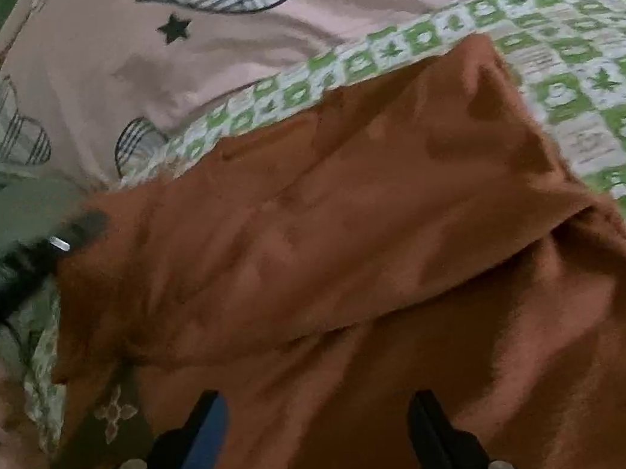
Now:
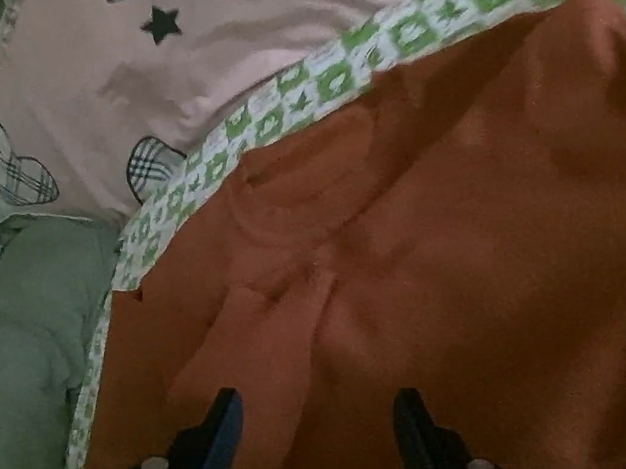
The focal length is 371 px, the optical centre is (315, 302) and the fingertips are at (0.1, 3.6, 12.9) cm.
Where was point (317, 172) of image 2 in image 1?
[273, 154]
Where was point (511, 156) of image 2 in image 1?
[399, 145]
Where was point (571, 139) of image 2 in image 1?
[439, 134]
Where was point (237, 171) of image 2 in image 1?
[213, 151]
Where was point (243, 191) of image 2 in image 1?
[217, 164]
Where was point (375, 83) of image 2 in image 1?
[325, 98]
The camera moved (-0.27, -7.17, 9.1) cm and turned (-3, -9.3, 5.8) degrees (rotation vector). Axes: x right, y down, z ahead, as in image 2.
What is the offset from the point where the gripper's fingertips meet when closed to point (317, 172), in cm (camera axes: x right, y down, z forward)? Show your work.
In image 1: (273, 154)
Lens distortion: too large to triangulate
Depth ≈ 25.6 cm
Right of the camera ≈ 0.1 cm
Down from the camera ≈ -9.4 cm
Offset = (right, down, depth) − fingertips = (0.1, -9.4, 25.6) − (0.1, 3.6, 12.9) = (0.0, -13.0, 12.7) cm
Would the fingertips close on that exact spot? no
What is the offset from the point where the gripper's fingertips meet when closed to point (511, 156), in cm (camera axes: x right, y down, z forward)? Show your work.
In image 1: (399, 145)
Lens distortion: too large to triangulate
Depth ≈ 14.9 cm
Right of the camera ≈ 9.3 cm
Down from the camera ≈ -7.0 cm
Offset = (right, down, depth) − fingertips = (9.3, -7.0, 14.9) − (0.1, 3.6, 12.9) = (9.2, -10.6, 2.0) cm
Would the fingertips close on that exact spot? no
